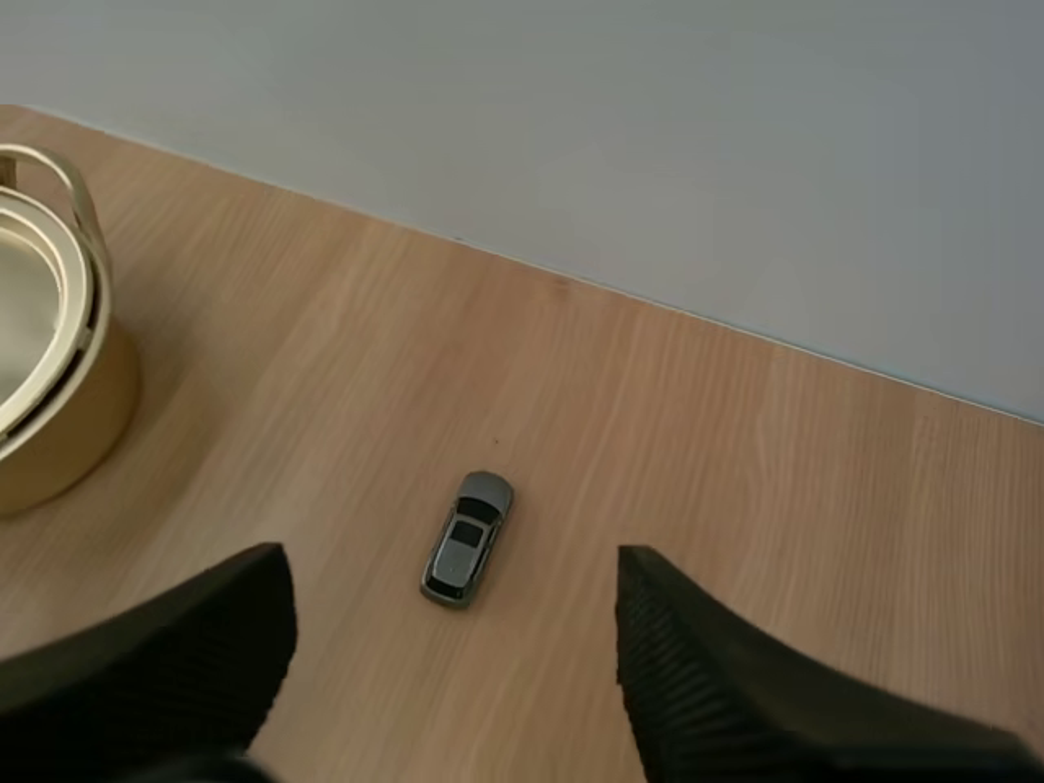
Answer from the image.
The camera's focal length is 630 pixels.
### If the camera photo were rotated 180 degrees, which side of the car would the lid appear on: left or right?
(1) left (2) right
(2)

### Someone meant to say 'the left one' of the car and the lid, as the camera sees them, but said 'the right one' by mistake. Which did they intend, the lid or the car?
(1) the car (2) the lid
(2)

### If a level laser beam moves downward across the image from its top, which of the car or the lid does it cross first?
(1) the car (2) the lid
(2)

